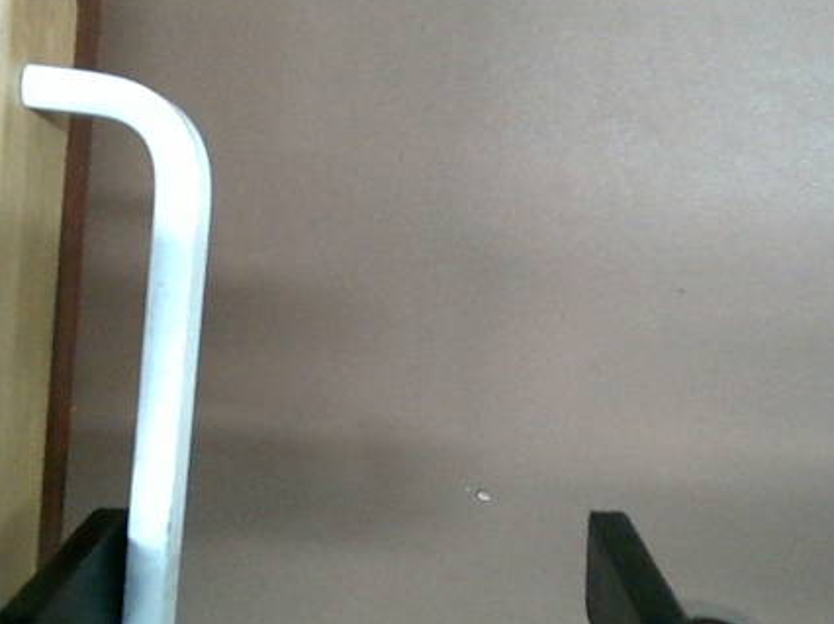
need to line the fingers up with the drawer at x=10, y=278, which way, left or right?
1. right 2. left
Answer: 2.
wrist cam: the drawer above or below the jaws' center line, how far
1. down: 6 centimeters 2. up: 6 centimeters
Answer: 2.
